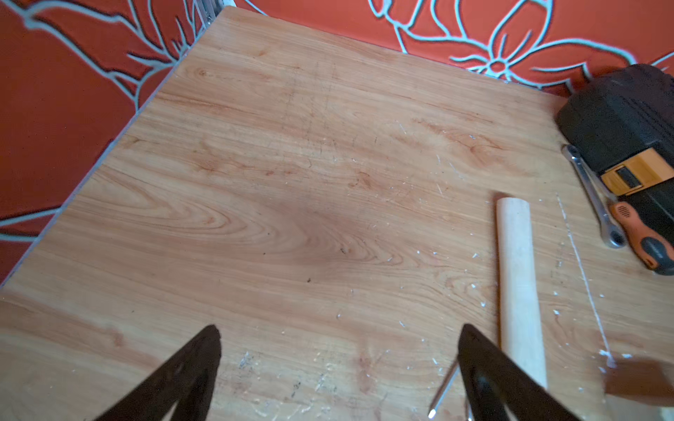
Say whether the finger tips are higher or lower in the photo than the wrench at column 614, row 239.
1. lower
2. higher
1. lower
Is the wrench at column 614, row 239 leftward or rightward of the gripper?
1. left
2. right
2. right
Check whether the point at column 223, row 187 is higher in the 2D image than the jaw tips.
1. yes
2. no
1. yes
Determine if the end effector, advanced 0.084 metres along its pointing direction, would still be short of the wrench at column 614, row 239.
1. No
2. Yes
2. Yes
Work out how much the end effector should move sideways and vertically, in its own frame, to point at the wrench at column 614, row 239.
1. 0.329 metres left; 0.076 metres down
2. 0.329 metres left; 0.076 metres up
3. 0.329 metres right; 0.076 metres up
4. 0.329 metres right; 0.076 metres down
4. 0.329 metres right; 0.076 metres down
